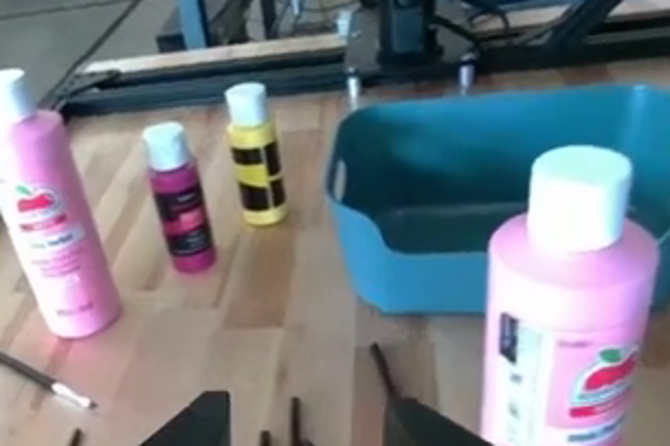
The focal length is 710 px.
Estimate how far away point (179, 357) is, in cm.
42.5
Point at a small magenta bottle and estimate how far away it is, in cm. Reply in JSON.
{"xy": [176, 185], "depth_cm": 45.7}
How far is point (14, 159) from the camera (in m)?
0.382
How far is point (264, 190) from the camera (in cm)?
51.0
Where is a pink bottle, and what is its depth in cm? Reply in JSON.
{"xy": [572, 284], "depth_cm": 21.0}
